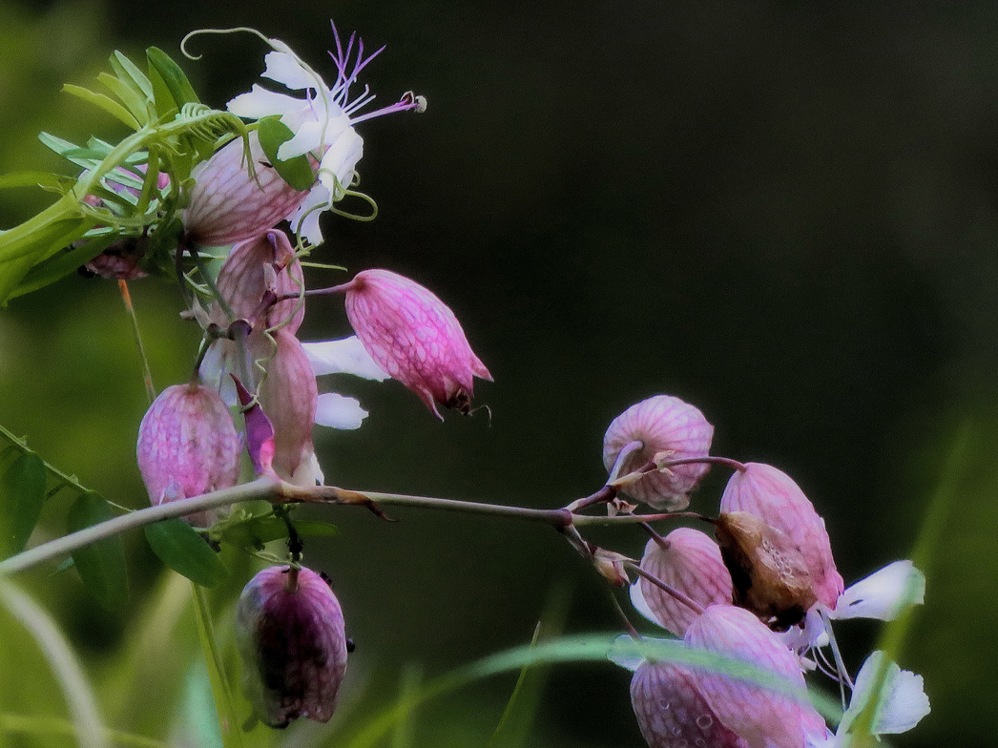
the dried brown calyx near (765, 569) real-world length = 0.012m
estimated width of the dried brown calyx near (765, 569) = 0.007m
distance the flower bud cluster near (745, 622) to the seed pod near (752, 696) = 0.008m
